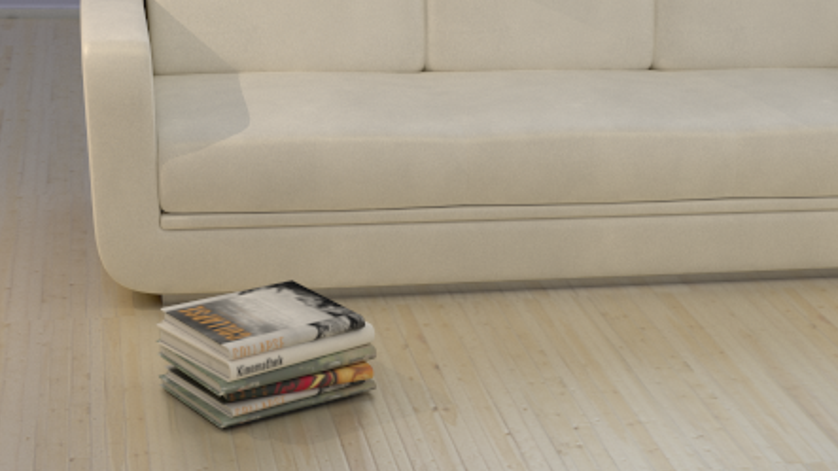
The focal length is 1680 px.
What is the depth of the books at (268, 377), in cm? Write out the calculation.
Opposite edges: (159, 351), (374, 355)
Real size ≈ 40.5 cm
Apparent size = √((374 − 159)² + (355 − 351)²) = 215 px
Distance = focal length × real size ÷ apparent size = 1680 × 40.5 ÷ 215 = 316.5 cm
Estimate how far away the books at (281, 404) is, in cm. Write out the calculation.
Opposite edges: (161, 384), (374, 389)
Real size ≈ 40.5 cm
Apparent size = √((374 − 161)² + (389 − 384)²) = 213 px
Distance = focal length × real size ÷ apparent size = 1680 × 40.5 ÷ 213 = 319.4 cm
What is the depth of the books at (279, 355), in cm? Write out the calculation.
Opposite edges: (159, 341), (372, 341)
Real size ≈ 39.9 cm
Apparent size = 372 − 159 = 213 px
Distance = focal length × real size ÷ apparent size = 1680 × 39.9 ÷ 213 = 314.7 cm
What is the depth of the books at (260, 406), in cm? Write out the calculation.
Opposite edges: (160, 376), (374, 386)
Real size ≈ 40.5 cm
Apparent size = √((374 − 160)² + (386 − 376)²) = 214 px
Distance = focal length × real size ÷ apparent size = 1680 × 40.5 ÷ 214 = 317.9 cm
